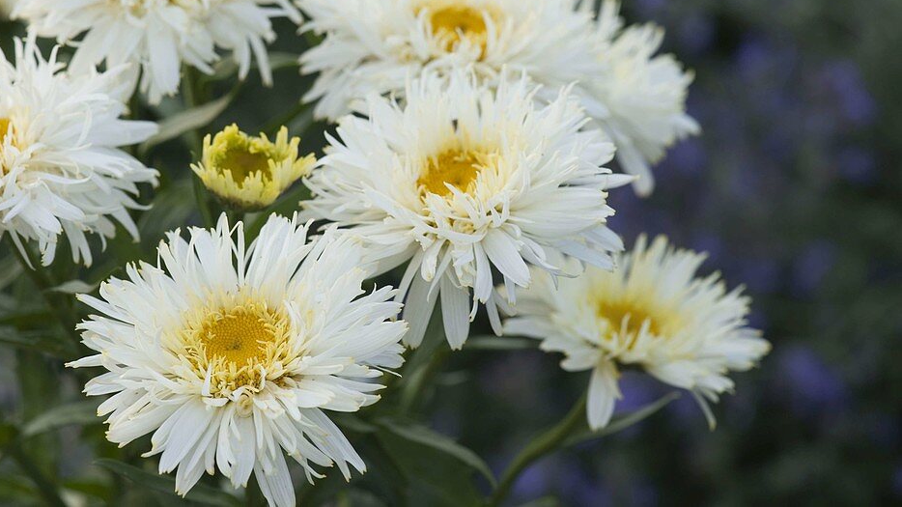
- range to the yellow disc floret near (237, 346): 462 millimeters
- the yellow disc floret near (237, 346) grip opening: 30 millimeters
